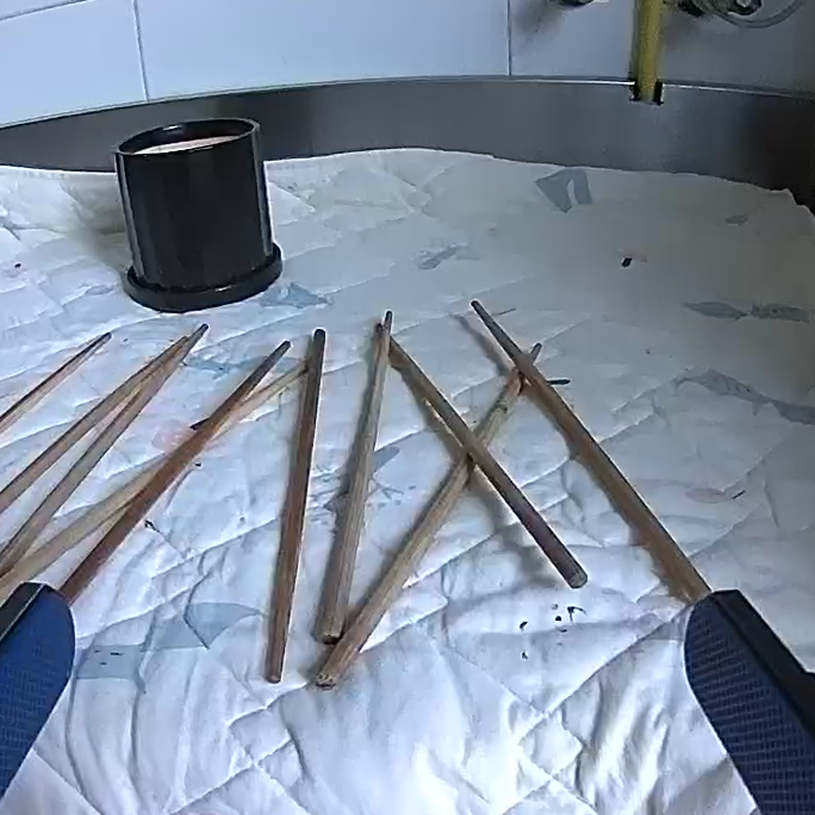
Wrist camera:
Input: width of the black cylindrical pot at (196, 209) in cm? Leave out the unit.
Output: 9.8
